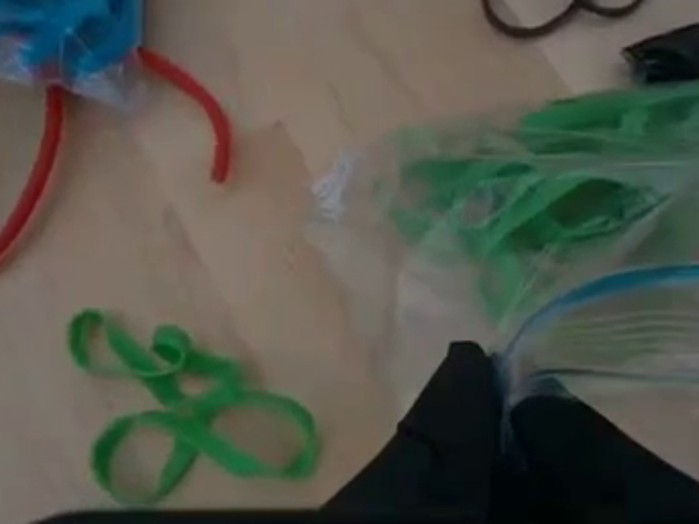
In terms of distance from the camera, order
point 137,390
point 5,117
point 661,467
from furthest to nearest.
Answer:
point 5,117 → point 137,390 → point 661,467

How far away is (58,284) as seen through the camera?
0.712ft

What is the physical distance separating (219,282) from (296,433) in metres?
0.052

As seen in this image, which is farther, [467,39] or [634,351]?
[467,39]

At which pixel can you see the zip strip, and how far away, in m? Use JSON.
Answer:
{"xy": [604, 284], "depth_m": 0.192}

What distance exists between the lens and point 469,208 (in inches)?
7.87

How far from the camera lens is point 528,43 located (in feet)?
0.703

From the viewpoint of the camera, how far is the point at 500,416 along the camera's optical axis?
79mm

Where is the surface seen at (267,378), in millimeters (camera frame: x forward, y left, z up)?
(200, 23, -34)

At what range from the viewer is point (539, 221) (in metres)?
0.193

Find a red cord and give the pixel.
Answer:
(25, 213)

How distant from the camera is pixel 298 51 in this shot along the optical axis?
0.741 feet

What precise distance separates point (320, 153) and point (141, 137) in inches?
2.36

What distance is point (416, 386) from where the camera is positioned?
0.192 m

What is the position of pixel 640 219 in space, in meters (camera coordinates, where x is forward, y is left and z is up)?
(0.193, -0.089, 0.013)

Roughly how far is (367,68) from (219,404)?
0.117 m

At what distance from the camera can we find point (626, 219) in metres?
0.193

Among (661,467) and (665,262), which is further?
(665,262)

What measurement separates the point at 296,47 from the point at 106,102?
0.064 meters
